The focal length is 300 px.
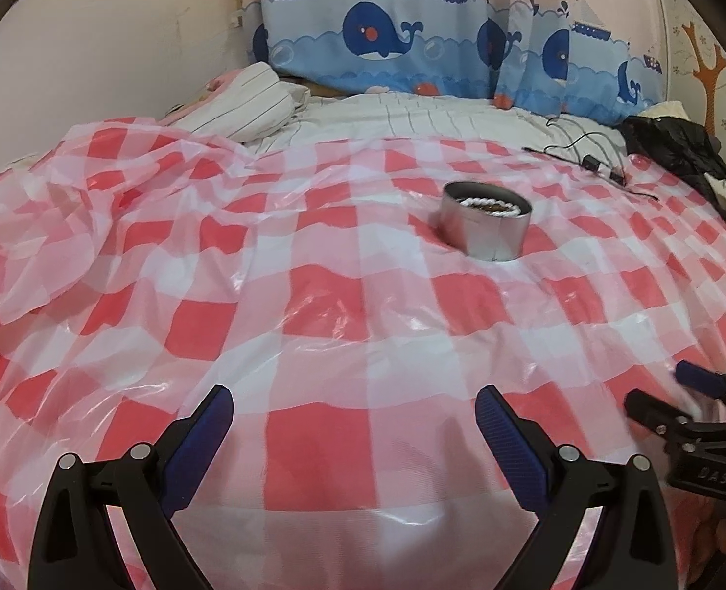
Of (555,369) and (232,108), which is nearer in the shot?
(555,369)

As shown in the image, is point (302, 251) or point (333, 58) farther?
point (333, 58)

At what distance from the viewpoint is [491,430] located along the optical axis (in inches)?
3.73

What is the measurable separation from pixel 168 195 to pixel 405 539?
41.3 centimetres

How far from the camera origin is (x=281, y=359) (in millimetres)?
180

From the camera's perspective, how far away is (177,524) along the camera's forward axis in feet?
0.30

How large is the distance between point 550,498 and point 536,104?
1.11 m

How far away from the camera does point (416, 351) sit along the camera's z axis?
0.18 metres

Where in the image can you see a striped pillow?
(252,103)

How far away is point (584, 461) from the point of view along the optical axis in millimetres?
57

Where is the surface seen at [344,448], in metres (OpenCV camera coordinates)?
(-0.008, 0.073, 0.131)

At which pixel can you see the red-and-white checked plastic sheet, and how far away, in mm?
(306, 289), 208 mm

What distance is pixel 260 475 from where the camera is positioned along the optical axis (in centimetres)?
12.0

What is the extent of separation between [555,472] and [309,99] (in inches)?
41.47

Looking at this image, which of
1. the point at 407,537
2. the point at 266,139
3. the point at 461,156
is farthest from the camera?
the point at 266,139

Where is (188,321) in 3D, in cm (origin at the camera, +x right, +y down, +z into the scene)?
(-13.6, 2.0, 20.8)

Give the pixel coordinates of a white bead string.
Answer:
(489, 204)

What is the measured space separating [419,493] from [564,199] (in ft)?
1.42

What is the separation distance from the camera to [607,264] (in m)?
0.24

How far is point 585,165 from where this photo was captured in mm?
556
